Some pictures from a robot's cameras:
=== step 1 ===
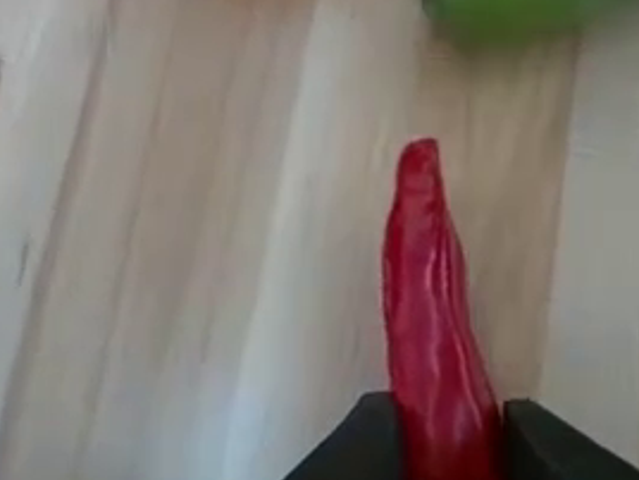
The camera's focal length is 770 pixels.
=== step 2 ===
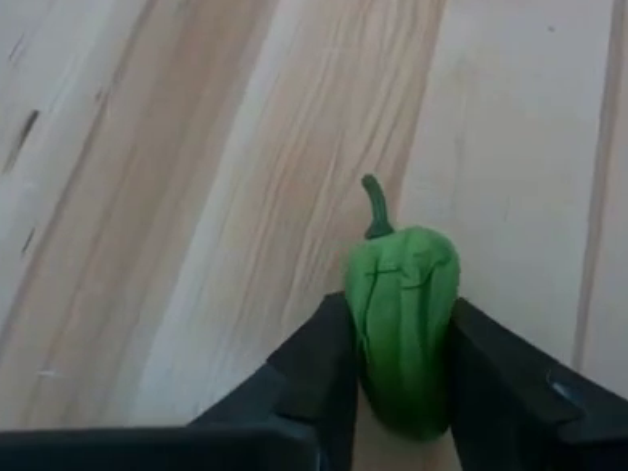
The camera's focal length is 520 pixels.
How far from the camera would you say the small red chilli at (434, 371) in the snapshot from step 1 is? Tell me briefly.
Maybe 10.0 centimetres.
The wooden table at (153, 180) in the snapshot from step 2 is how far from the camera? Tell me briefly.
I'd estimate 12.6 centimetres.
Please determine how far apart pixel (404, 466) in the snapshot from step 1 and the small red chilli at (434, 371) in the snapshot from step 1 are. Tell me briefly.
About 1.3 centimetres apart.
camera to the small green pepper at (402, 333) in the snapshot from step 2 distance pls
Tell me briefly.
9.2 centimetres from the camera.
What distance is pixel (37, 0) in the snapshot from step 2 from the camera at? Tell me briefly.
Maybe 14.5 centimetres.
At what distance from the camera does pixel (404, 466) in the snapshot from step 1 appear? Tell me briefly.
That's 9.7 centimetres.
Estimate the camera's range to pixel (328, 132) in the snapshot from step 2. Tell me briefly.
That's 12.6 centimetres.
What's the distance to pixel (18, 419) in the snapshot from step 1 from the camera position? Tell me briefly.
I'd say 11.6 centimetres.
